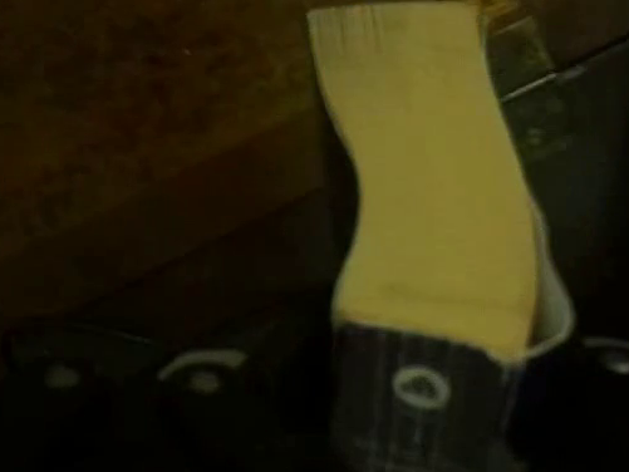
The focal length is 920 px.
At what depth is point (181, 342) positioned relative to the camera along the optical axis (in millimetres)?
466

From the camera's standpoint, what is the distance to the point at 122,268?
451mm

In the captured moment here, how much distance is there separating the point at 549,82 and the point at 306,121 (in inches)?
4.92

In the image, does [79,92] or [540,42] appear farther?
[540,42]

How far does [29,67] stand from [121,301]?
12.3 cm

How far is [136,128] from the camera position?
1.432 ft

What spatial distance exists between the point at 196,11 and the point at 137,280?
135 millimetres

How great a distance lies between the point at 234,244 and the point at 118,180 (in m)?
0.07

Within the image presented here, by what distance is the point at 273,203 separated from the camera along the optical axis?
0.46m

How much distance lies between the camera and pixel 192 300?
0.46 meters

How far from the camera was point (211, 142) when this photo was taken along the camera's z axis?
0.45m

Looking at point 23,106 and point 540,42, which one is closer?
point 23,106

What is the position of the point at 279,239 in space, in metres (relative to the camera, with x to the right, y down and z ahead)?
(-0.018, 0.002, 0.464)

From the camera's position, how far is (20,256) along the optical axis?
44.0cm

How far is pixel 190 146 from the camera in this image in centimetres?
44.4

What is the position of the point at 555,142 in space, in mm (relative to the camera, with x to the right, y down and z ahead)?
(123, -48, 480)

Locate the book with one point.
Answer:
[427,155]
